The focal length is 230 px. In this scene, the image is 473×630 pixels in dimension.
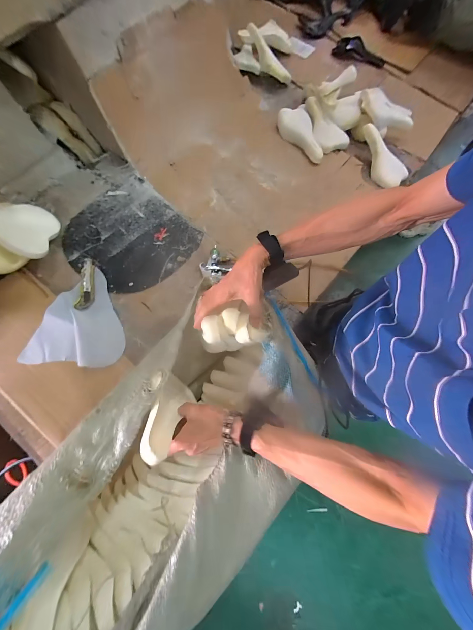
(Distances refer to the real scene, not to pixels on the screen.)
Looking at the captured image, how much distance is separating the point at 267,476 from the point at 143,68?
3.649 ft

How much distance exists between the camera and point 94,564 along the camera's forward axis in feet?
1.275

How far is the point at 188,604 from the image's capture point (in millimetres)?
355

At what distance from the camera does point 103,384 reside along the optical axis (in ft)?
1.883

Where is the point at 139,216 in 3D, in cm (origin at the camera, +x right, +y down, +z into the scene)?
(-31.8, -32.2, 76.7)

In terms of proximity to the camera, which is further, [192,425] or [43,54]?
[43,54]

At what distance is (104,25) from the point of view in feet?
1.864

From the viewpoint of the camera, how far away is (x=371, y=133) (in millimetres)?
877

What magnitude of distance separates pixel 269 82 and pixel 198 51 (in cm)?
35.2

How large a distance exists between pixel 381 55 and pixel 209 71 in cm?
92.2

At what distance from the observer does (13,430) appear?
601 mm

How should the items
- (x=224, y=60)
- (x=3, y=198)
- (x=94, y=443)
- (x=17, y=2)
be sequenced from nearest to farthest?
(x=94, y=443) < (x=17, y=2) < (x=3, y=198) < (x=224, y=60)

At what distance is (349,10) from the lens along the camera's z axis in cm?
115.7

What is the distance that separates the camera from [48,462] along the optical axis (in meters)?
0.386

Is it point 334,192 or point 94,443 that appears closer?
point 94,443

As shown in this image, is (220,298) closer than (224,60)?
Yes

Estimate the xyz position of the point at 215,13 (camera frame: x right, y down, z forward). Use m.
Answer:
(-0.071, -1.004, 0.776)

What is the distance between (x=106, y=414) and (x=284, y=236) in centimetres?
44.9

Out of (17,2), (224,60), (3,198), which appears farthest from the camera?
(224,60)

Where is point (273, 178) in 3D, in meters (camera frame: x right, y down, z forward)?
(0.136, -0.499, 0.851)

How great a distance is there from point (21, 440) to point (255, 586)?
1.427 m

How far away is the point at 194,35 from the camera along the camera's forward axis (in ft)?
2.525

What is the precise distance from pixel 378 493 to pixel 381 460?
4.3 cm
